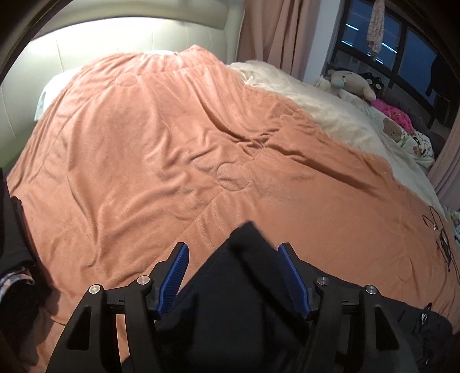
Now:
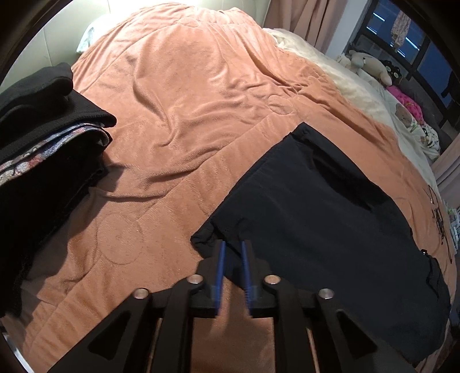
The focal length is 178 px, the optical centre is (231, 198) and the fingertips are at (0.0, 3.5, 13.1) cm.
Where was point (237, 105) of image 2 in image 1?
[174, 192]
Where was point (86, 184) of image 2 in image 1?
[35, 306]
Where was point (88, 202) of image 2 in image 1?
[41, 321]
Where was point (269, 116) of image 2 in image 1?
[216, 200]
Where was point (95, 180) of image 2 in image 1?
[42, 300]
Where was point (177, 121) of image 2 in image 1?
[101, 232]
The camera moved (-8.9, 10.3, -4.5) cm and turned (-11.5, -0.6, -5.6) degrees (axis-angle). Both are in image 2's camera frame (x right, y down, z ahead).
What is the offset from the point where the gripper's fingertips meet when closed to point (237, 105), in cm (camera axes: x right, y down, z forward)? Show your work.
In image 1: (174, 192)
Lens distortion: large, but it has little effect on this depth
With the camera's turn undone = (174, 192) rotated by (11.5, 0.6, 5.6) degrees = (177, 150)
Parallax in x = 177 - 237 = -60 px
Pixels from centre = 177 - 231 = -54 px
Depth = (focal length · move right - pixels from centre · move ahead) / parallax = (178 · (-8.9) - (-54) · (-4.5)) / (-60) = (-1584.2 - 243) / (-60) = -1827.2 / (-60) = 30.5 cm
Right of the camera ≈ 1.2 cm
Down from the camera ≈ -17.6 cm
From the fingertips = (right, down, depth) - fingertips = (1.2, -17.6, 30.5) - (0.0, 3.5, 13.1) = (1.2, -21.1, 17.4) cm
Between the fingers? no
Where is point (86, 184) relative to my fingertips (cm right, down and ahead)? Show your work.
In image 1: (35, 306)
Lens distortion: too large to triangulate
Depth by eye ≈ 14.0 cm
Right of the camera ≈ -15.3 cm
Down from the camera ≈ -1.5 cm
From the fingertips = (right, down, depth) - fingertips = (-15.3, -1.5, 14.0) - (0.0, 3.5, 13.1) = (-15.3, -5.0, 0.9) cm
Between the fingers? no
